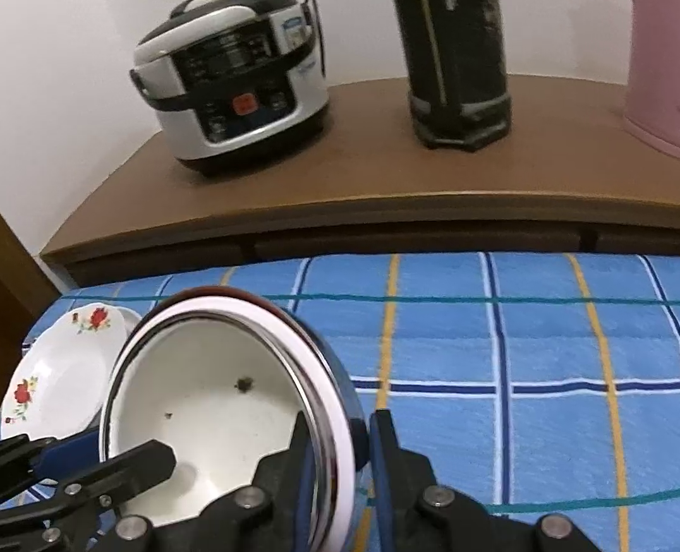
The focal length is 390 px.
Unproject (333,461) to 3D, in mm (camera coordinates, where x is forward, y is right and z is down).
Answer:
(99, -2, 52)

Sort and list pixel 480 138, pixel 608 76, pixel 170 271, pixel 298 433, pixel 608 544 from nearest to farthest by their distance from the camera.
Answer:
pixel 298 433 → pixel 608 544 → pixel 480 138 → pixel 170 271 → pixel 608 76

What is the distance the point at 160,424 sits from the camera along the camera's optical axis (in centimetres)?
15.1

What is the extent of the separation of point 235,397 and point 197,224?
273 millimetres

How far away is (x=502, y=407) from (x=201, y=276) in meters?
0.307

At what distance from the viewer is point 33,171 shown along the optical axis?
454 millimetres

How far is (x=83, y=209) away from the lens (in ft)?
1.766

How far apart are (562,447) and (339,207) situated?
0.265 metres

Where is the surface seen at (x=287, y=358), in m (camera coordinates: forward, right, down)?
(0.113, -0.016, 0.024)

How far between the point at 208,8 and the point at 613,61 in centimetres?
64.3

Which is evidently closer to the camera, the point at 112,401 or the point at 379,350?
the point at 112,401

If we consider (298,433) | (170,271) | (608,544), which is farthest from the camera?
(170,271)

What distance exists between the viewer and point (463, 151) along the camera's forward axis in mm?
368

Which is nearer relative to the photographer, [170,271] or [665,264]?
[665,264]

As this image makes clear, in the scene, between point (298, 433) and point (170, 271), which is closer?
point (298, 433)

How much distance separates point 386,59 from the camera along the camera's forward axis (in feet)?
1.960

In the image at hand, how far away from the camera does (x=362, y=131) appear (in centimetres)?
45.1

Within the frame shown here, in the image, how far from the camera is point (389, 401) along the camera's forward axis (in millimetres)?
241

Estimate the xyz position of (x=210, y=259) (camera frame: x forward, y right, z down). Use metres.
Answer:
(0.425, -0.148, -0.021)

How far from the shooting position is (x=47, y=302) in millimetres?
479

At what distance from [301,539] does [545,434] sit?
0.632 ft

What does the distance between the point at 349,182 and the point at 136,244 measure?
10.52 inches

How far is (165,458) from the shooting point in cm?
13.6
